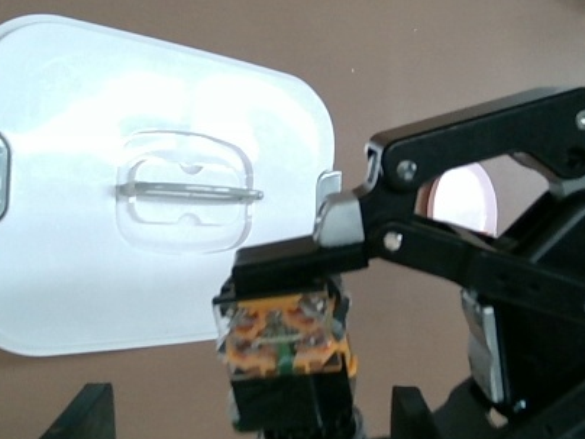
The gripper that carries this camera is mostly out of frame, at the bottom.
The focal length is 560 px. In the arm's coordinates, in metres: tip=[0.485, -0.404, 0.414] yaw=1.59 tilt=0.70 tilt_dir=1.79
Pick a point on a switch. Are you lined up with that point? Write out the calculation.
Switch: at (283, 354)
Spot straight below the gripper: (251, 424)
Gap right in the image ≈ 0.002 m
Gap up in the image ≈ 0.022 m
Image right, in the arm's axes = (cos(yaw), sin(yaw)) = (cos(1.59), sin(1.59)) = (-0.019, 1.000)
Image up, in the arm's axes = (-sin(yaw), cos(yaw)) = (-1.000, -0.019)
Move = gap right · image right + gap up · image up = 0.002 · (-0.019, 1.000) + 0.022 · (-1.000, -0.019) = (-0.022, 0.002) m
New position = tip + move = (0.485, -0.404) + (-0.022, 0.002) = (0.463, -0.402) m
Distance to move = √((-0.022)² + 0.002²) = 0.022 m
Lined up (within 0.02 m)? 0.022 ≥ 0.02, so no
